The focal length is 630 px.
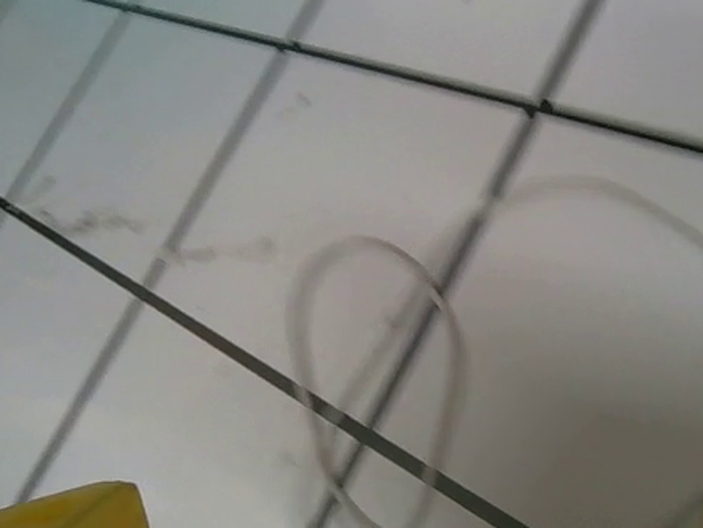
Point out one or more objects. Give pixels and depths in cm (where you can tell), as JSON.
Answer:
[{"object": "bench", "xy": [697, 51], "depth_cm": 15.4}, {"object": "pale cable", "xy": [307, 371]}]

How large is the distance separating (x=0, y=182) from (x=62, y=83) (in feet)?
0.17

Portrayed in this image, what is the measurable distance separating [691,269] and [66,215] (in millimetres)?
222

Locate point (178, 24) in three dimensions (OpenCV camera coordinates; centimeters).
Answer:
(-7.0, -9.7, 26.4)

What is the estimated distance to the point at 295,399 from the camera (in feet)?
0.58

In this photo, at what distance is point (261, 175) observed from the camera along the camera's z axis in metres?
0.21

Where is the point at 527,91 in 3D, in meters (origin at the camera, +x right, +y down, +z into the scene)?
(0.050, -0.049, 0.174)

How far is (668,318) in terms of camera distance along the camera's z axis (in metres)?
0.14

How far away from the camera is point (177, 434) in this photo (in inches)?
7.51

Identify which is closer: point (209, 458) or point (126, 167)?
point (209, 458)

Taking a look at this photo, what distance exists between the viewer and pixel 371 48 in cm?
20.8

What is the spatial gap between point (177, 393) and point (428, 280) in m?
0.09

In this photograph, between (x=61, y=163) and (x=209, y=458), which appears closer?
(x=209, y=458)

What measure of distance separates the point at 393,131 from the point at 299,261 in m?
0.05

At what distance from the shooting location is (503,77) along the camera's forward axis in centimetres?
17.9

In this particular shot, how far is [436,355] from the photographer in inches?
6.30

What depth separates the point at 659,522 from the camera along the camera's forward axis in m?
0.12

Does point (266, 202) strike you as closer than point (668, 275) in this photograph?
No
